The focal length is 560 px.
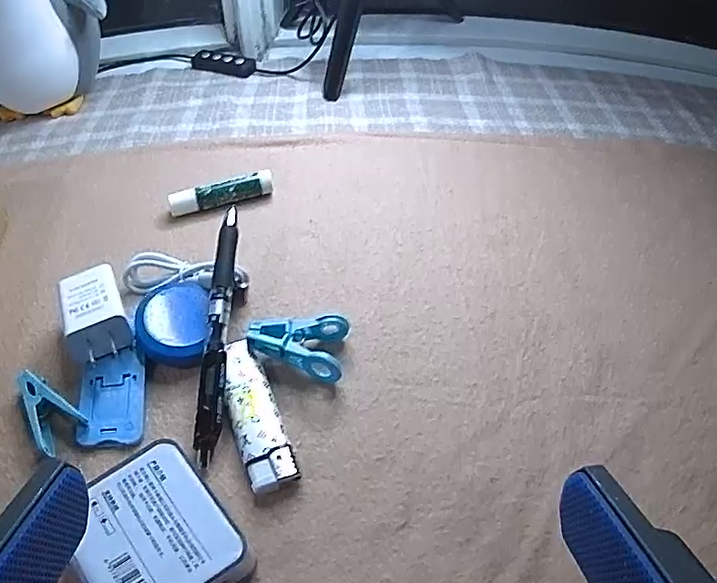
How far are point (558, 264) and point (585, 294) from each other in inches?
1.08

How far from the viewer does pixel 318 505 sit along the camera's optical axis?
23.9 cm

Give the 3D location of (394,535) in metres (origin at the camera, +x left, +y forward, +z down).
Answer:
(-0.017, 0.230, 0.106)

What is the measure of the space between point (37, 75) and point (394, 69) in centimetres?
33.7

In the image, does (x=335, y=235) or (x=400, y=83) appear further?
(x=400, y=83)

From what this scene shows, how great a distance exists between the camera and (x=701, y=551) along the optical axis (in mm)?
215

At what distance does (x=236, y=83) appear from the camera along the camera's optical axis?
0.49 m

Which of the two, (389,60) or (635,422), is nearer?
(635,422)

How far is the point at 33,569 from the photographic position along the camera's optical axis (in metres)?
0.08

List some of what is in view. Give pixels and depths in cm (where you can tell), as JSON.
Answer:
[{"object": "patterned lighter", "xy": [259, 414], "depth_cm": 25.8}, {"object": "white glue stick", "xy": [219, 193]}, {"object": "blue phone stand", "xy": [109, 396], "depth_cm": 26.7}, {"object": "grey-white case", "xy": [158, 546], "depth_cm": 20.0}, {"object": "white charger", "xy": [89, 311], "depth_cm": 27.1}, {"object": "blue round tin", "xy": [179, 322], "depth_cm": 28.5}]

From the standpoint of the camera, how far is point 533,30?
1.783 feet

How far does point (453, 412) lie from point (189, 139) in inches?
11.79

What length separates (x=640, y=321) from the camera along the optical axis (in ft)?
1.01

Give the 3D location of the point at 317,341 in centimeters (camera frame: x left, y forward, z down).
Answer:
(2.1, 29.3, 2.6)

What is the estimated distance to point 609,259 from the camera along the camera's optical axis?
1.117 ft

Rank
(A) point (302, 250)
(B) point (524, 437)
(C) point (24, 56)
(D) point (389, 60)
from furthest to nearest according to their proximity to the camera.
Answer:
(D) point (389, 60), (C) point (24, 56), (A) point (302, 250), (B) point (524, 437)

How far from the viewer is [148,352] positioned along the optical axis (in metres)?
0.28

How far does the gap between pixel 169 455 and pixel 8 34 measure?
0.42m
